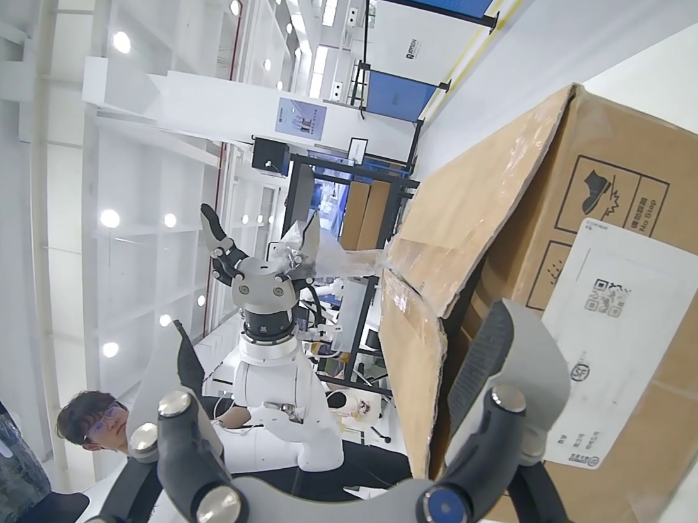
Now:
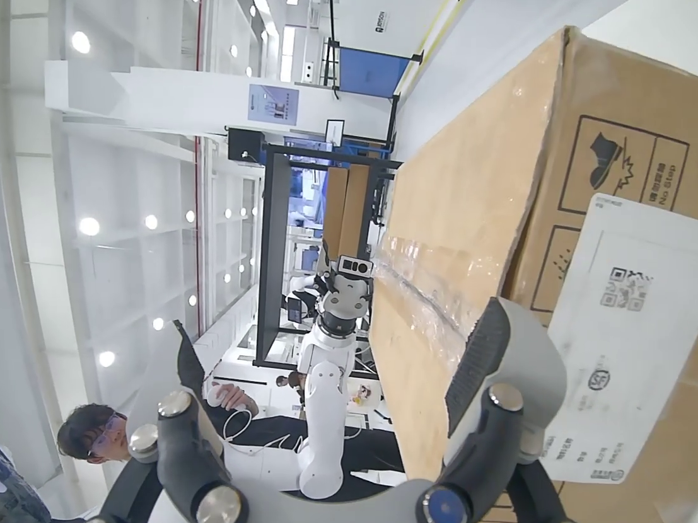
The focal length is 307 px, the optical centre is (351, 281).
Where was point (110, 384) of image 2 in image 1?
[110, 375]
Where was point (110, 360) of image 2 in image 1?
[114, 351]
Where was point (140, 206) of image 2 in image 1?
[161, 204]
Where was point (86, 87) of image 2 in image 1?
[124, 86]
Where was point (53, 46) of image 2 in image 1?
[95, 43]
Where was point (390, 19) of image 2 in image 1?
[421, 47]
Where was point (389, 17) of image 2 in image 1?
[420, 45]
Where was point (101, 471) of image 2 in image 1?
[91, 460]
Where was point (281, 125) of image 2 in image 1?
[306, 139]
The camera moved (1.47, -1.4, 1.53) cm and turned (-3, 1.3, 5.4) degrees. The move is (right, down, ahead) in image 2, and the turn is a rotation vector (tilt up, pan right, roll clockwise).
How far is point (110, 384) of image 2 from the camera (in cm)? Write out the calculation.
Same point in image 1: (110, 375)
Lens distortion: too large to triangulate
Estimated depth ≈ 371.5 cm
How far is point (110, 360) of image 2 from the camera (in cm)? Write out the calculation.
Same point in image 1: (114, 351)
Lens distortion: too large to triangulate
Estimated depth ≈ 368.2 cm
